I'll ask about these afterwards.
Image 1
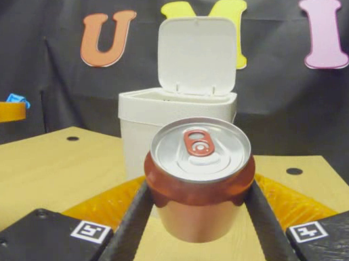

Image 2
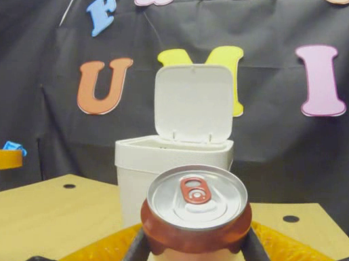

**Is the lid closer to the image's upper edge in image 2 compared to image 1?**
no

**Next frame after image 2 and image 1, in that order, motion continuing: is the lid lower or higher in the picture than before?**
higher

